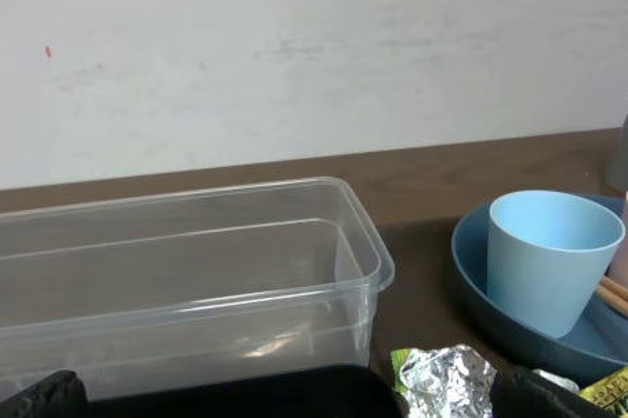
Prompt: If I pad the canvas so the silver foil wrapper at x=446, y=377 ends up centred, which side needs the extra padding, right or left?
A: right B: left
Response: A

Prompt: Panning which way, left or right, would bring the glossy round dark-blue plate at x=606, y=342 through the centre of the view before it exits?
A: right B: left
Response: A

